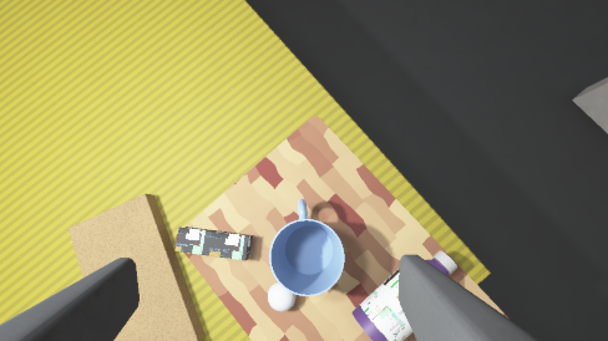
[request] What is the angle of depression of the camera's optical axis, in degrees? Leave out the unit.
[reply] 82
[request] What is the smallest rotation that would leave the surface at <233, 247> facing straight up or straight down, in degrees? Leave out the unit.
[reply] 0
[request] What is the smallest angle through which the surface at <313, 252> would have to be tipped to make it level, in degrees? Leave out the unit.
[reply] 0
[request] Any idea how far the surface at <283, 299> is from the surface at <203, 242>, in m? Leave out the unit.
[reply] 0.14
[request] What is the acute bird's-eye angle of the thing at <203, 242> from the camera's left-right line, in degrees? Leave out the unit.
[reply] 7
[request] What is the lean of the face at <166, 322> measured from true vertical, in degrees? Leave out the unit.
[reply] 90
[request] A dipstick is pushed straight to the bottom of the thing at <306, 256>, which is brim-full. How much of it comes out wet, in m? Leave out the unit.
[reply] 0.11
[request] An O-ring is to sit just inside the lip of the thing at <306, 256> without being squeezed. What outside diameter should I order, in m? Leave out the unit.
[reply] 0.09
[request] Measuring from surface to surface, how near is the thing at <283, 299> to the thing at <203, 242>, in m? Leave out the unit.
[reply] 0.05
